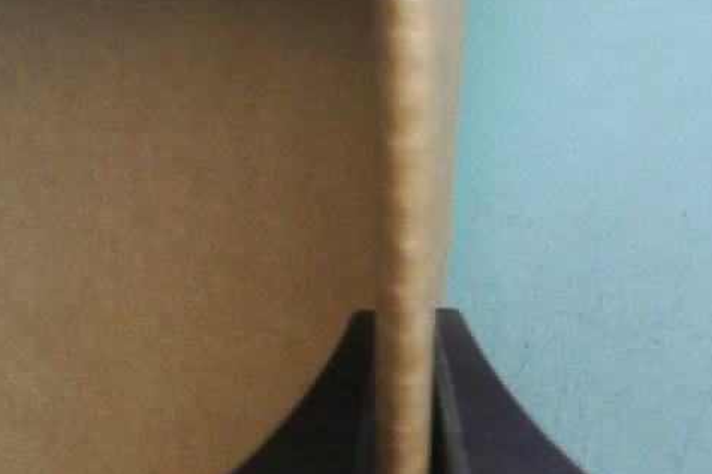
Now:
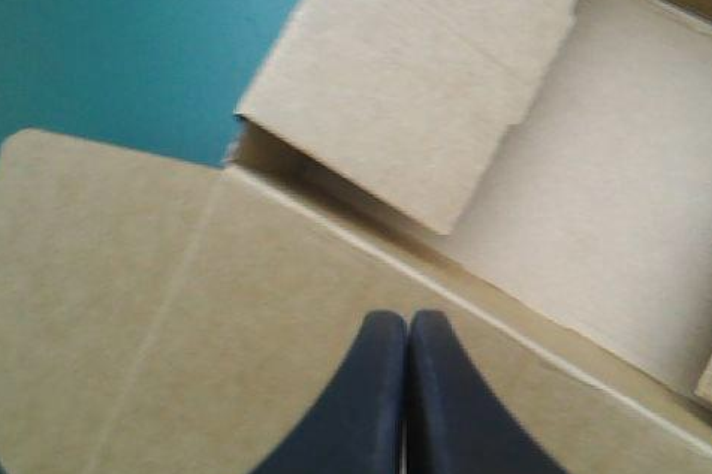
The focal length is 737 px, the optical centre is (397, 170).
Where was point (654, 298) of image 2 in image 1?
out of view
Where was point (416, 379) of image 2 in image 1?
on the gripper
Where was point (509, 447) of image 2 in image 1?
on the gripper
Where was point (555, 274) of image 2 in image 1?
out of view
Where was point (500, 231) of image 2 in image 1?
out of view
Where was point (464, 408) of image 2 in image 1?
on the gripper
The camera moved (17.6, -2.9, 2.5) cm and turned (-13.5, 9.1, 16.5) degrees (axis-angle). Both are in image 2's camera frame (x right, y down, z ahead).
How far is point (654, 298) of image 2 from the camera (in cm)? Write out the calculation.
Match in image 1: out of view, so can't triangulate
Depth ≈ 35.5 cm
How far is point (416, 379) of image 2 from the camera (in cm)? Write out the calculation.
Match in image 1: it moves with the camera, so can't triangulate
Depth ≈ 9.7 cm
